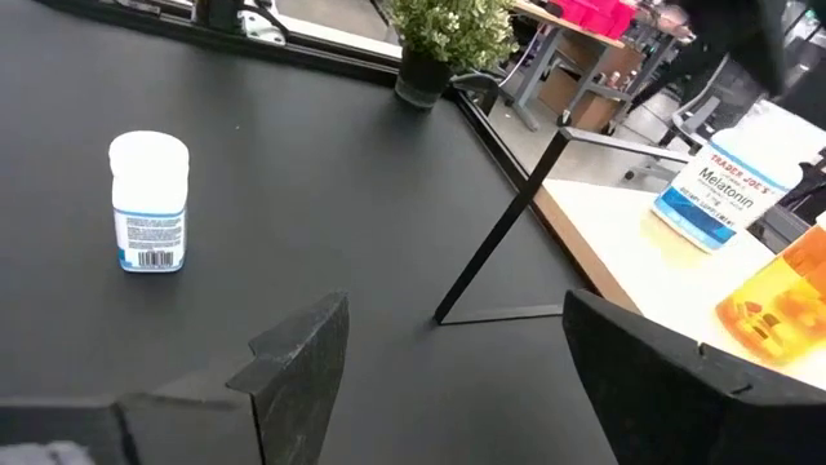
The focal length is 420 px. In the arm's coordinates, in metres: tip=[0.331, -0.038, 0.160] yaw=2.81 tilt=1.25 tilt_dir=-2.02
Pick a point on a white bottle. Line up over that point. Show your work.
White bottle: pixel (147, 154)
Where the gripper would land: below the image
Error right in the image ≈ -0.144 m
Error up in the image ≈ 0.139 m
Image right, in the arm's axes = (cos(yaw), sin(yaw)) = (cos(2.81), sin(2.81)) = (-0.946, 0.326)
Image up, in the arm's axes = (-sin(yaw), cos(yaw)) = (-0.326, -0.946)
Move = error right · image right + error up · image up = -0.144 · (-0.946, 0.326) + 0.139 · (-0.326, -0.946) = (0.091, -0.178) m
Goal = tip + move = (0.331, -0.038) + (0.091, -0.178) = (0.422, -0.216) m
Distance to move = √(0.091² + (-0.178)²) = 0.200 m
Lined up to begin with (within 0.02 m)? 0.200 ≥ 0.02, so no
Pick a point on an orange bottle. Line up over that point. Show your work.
Orange bottle: pixel (772, 311)
Where the gripper would land: below the image
Error right in the image ≈ 0.172 m
Error up in the image ≈ 0.055 m
Image right, in the arm's axes = (cos(yaw), sin(yaw)) = (cos(2.81), sin(2.81)) = (-0.946, 0.326)
Image up, in the arm's axes = (-sin(yaw), cos(yaw)) = (-0.326, -0.946)
Move = error right · image right + error up · image up = 0.172 · (-0.946, 0.326) + 0.055 · (-0.326, -0.946) = (-0.181, 0.004) m
Goal = tip + move = (0.331, -0.038) + (-0.181, 0.004) = (0.150, -0.034) m
Distance to move = √((-0.181)² + 0.004²) = 0.181 m
Lined up to begin with (within 0.02 m)? 0.181 ≥ 0.02, so no
